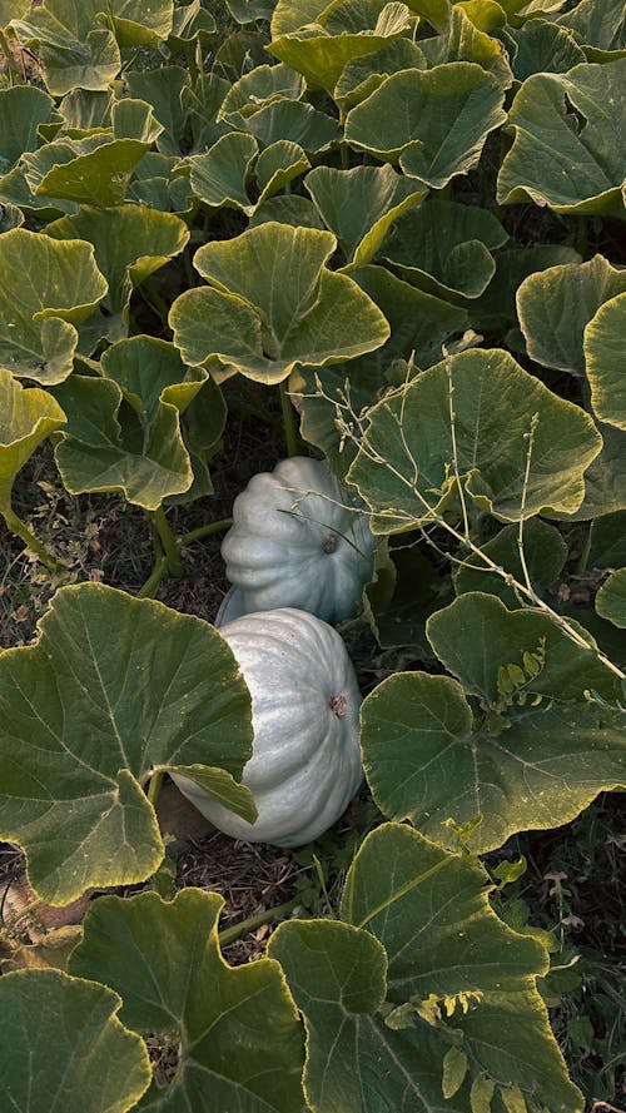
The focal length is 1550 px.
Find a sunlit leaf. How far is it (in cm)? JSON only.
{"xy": [481, 425], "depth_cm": 187.6}
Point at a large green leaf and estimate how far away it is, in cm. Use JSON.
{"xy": [458, 962], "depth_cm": 163.1}
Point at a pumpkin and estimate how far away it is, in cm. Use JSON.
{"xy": [293, 729], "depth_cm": 188.4}
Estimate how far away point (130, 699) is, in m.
1.724
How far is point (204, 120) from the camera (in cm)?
246.1
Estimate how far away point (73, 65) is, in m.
2.436
